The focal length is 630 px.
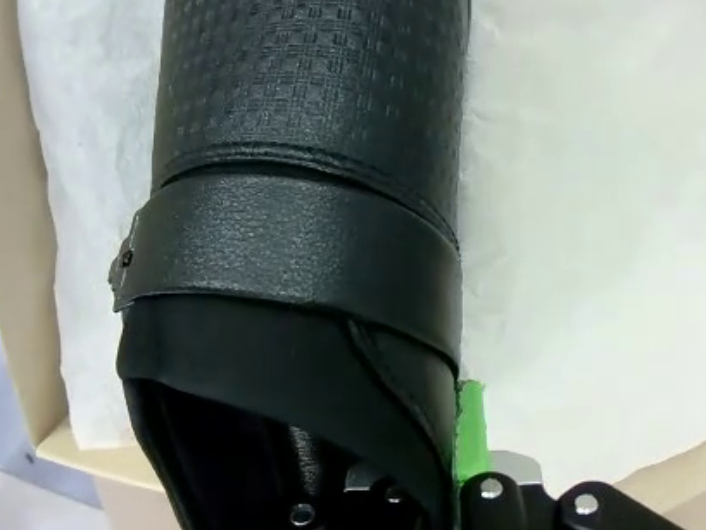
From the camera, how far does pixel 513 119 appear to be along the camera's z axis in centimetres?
17.6

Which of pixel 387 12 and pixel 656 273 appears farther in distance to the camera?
pixel 656 273

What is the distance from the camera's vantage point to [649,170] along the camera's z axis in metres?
0.184

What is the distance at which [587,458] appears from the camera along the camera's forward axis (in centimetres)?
22.5

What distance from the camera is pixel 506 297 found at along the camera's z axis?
0.653 ft

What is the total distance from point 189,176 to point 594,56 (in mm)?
125

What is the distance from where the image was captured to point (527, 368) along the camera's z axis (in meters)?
0.209

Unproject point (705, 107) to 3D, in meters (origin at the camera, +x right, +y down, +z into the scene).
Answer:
(0.112, -0.049, 0.174)

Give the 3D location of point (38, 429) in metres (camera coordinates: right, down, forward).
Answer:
(-0.157, 0.083, 0.281)

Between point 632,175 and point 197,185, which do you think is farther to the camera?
point 632,175

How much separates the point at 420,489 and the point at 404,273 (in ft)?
0.115

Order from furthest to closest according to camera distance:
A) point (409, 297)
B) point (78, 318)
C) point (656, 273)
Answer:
point (78, 318), point (656, 273), point (409, 297)

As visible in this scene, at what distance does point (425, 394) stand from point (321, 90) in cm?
5.3

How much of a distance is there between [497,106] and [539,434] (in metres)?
0.119

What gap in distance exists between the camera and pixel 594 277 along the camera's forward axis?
198 millimetres

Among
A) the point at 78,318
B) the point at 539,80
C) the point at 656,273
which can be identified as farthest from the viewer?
the point at 78,318

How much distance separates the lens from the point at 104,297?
0.857 feet

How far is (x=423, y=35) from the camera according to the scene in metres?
0.112

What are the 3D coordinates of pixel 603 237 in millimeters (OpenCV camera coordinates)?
(81, -8, 193)

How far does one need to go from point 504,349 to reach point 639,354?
0.053 m

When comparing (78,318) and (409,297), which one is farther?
(78,318)

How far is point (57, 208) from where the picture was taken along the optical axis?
249 mm

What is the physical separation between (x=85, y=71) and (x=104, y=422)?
16.0 centimetres
